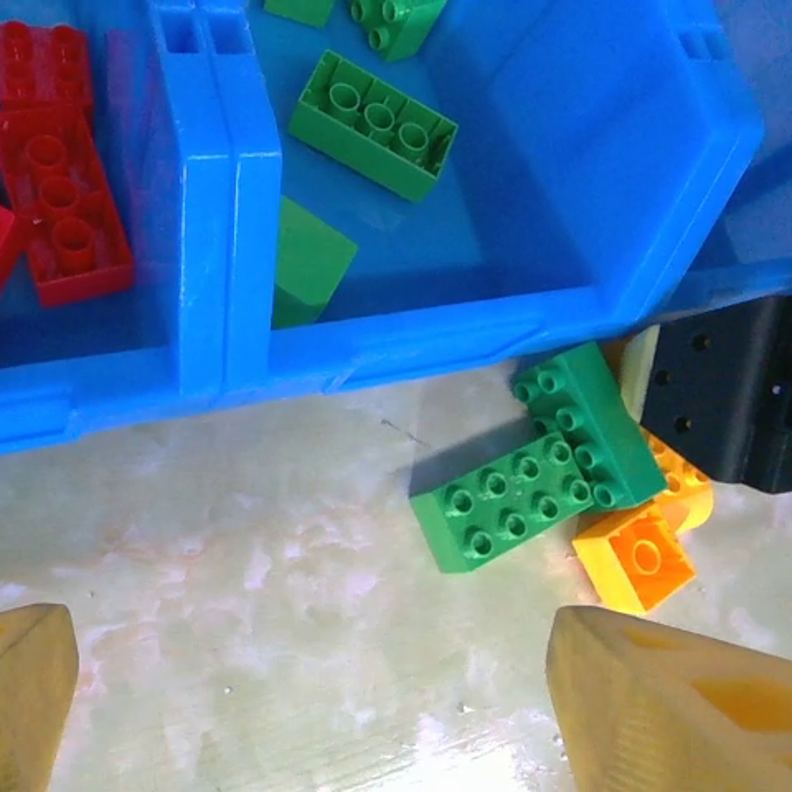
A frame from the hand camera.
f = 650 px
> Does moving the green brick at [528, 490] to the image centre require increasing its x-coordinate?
No.
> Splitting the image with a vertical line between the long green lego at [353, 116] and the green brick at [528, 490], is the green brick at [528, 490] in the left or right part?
Right.
